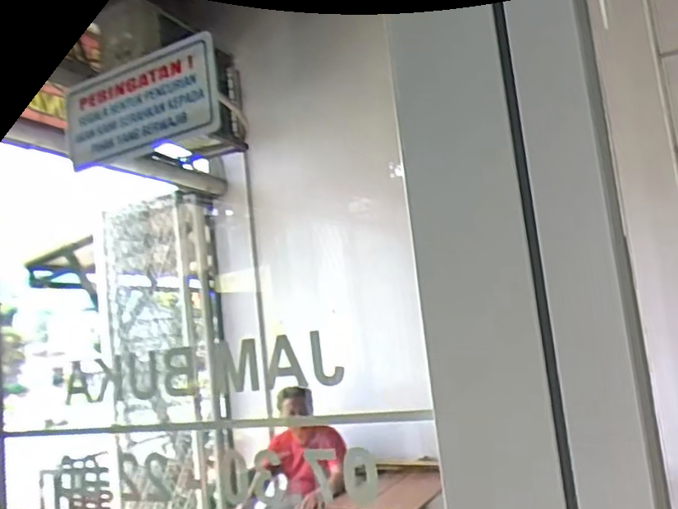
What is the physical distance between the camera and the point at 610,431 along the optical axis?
402 mm

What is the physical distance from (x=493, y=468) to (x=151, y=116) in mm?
446

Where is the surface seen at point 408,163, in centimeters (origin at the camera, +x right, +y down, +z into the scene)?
(5.1, -6.6, 46.8)

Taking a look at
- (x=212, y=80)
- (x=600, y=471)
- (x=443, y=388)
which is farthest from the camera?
(x=212, y=80)

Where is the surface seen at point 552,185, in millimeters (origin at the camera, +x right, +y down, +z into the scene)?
(144, -47, 429)

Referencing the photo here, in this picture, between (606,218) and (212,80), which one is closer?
(606,218)

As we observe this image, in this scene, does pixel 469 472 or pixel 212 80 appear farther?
pixel 212 80

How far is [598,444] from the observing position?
1.332 ft

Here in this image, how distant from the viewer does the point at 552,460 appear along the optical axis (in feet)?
1.373

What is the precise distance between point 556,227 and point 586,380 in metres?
0.101

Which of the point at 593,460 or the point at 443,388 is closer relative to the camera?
the point at 593,460

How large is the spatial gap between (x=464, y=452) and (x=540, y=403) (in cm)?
6.4

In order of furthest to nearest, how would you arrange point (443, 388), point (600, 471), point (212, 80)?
point (212, 80) > point (443, 388) > point (600, 471)

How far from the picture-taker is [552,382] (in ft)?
1.381

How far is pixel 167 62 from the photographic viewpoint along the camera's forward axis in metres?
0.623

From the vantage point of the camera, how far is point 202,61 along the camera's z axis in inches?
23.67

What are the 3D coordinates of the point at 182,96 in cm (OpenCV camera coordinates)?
(-14.9, -15.0, 60.7)

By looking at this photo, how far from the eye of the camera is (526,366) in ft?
1.399

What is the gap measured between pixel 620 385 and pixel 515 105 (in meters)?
0.198

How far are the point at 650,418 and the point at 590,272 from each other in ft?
0.364

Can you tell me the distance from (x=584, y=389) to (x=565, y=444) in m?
0.039

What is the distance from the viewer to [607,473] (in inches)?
15.87

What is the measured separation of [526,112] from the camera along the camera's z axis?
44.0cm
